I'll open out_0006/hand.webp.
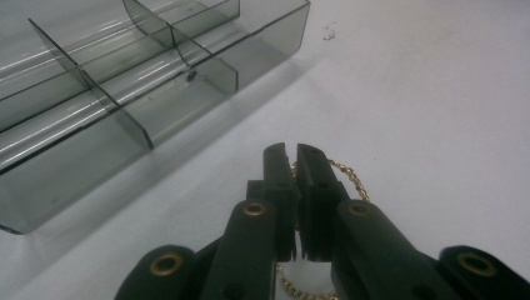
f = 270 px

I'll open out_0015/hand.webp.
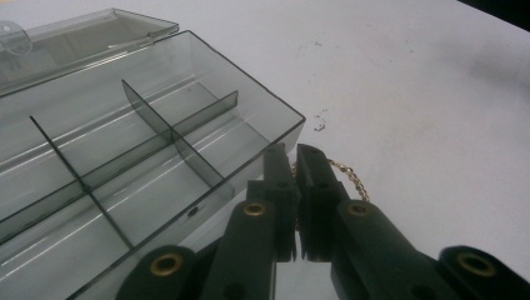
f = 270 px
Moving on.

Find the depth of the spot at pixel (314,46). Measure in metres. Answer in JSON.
{"value_m": 0.309}
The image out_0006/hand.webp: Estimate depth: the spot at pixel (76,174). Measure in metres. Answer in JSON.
{"value_m": 0.111}
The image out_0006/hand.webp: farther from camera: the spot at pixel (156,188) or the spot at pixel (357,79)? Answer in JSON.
{"value": "spot at pixel (357,79)"}
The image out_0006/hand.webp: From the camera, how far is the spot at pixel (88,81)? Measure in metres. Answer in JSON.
{"value_m": 0.148}
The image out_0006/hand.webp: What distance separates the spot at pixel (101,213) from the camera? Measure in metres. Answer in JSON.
{"value_m": 0.128}
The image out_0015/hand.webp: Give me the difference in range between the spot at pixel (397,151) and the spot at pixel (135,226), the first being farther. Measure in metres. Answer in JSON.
{"value_m": 0.072}
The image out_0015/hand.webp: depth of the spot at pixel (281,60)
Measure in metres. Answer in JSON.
{"value_m": 0.283}
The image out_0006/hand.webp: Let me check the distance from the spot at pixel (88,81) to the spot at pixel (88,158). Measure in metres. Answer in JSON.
{"value_m": 0.061}
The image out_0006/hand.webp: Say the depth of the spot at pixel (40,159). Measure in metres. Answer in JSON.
{"value_m": 0.093}
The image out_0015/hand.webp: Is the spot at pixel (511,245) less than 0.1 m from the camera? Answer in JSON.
{"value": false}
